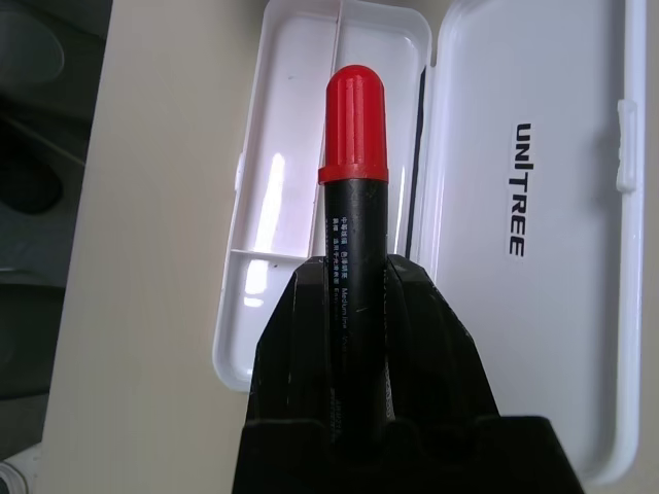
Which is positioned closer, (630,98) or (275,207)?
(630,98)

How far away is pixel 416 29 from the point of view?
8.60 inches

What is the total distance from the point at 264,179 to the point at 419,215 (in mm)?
79

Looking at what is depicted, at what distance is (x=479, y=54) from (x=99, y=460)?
0.859ft

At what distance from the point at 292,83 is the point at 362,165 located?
118mm

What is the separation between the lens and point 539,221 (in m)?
0.151

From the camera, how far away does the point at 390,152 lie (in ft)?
0.686

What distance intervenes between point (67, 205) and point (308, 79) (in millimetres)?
903

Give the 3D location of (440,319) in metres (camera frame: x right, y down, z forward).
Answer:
(0.026, 0.016, 0.089)

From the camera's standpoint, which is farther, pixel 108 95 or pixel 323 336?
pixel 108 95

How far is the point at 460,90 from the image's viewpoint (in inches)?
7.89

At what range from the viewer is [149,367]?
190 millimetres

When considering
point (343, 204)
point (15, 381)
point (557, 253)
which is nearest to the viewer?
point (343, 204)

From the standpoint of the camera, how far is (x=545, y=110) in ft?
0.518

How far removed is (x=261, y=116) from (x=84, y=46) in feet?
0.844

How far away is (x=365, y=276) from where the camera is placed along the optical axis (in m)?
0.110

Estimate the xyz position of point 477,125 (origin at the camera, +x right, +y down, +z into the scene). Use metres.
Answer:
(0.071, -0.056, 0.187)

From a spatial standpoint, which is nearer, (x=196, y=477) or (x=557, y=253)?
(x=557, y=253)

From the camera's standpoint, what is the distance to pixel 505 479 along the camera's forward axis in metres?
0.055

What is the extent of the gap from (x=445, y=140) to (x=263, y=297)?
11.9 centimetres

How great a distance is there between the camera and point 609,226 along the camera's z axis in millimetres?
128

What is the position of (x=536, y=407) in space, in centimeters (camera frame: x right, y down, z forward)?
(7.3, 5.5, 13.8)

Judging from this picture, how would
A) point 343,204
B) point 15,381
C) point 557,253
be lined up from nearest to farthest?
1. point 343,204
2. point 557,253
3. point 15,381
